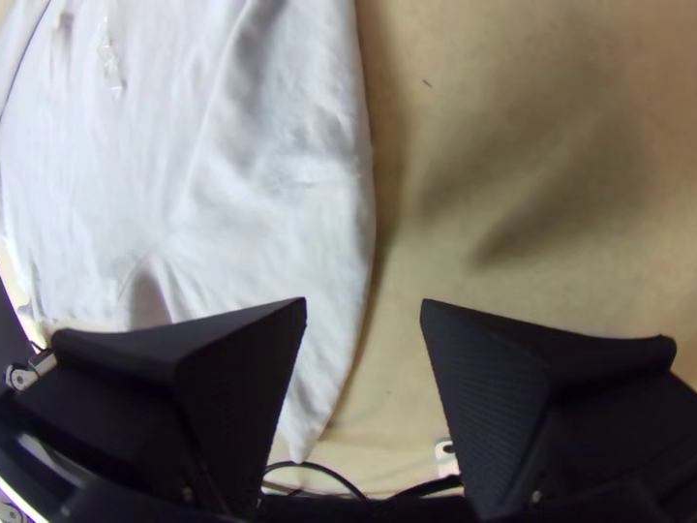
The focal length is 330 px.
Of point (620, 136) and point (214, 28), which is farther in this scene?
point (214, 28)

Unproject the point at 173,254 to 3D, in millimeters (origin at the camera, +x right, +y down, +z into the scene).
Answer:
(-96, -2, 165)

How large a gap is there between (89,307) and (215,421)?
0.928ft

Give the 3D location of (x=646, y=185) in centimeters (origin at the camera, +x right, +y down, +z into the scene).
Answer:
(11.2, -2.4, 8.5)

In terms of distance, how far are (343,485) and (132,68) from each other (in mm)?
317

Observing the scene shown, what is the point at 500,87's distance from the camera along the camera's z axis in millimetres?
90

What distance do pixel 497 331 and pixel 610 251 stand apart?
0.269ft

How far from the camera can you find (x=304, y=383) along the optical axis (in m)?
0.173

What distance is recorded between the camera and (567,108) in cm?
8.6

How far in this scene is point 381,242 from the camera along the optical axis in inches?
5.00

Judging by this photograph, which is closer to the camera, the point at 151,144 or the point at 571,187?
the point at 571,187

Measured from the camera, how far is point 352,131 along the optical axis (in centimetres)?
11.1

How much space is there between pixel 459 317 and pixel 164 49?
0.547ft

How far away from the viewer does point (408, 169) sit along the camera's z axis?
0.367 ft

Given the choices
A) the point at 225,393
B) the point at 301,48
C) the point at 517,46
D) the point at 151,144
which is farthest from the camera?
the point at 151,144

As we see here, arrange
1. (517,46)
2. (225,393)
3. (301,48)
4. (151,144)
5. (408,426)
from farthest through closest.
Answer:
(408,426), (151,144), (301,48), (517,46), (225,393)

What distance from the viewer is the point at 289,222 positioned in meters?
0.135

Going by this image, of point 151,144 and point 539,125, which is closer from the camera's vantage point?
point 539,125

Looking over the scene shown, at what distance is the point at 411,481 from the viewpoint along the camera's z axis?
0.199 m

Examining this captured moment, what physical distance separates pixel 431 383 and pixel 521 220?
0.088 m

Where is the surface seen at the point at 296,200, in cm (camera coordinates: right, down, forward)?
(-2.1, -2.4, 13.0)

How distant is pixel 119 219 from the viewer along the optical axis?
0.562 ft

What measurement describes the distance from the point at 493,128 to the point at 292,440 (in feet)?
0.709
